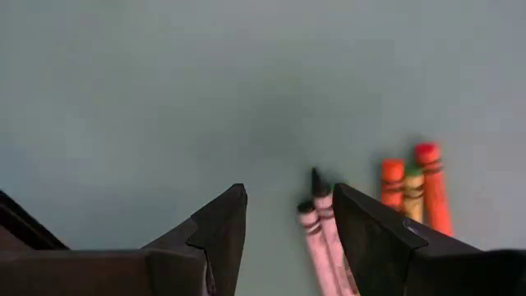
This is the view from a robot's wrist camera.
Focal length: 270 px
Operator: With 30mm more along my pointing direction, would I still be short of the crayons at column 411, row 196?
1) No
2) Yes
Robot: 1)
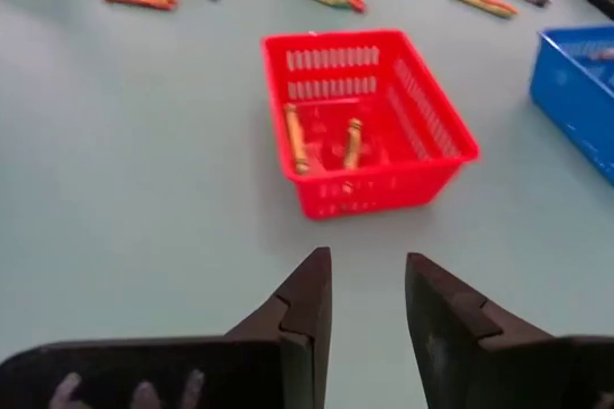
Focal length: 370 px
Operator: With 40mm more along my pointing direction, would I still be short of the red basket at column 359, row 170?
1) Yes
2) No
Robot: 1)
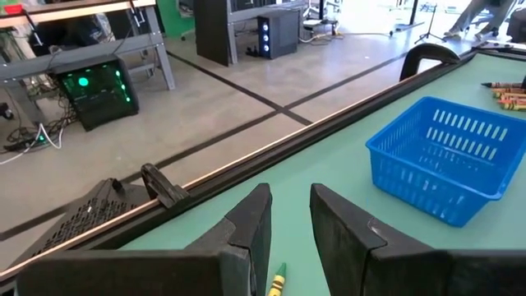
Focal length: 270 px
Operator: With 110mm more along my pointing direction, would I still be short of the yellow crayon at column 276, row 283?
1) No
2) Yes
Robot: 1)
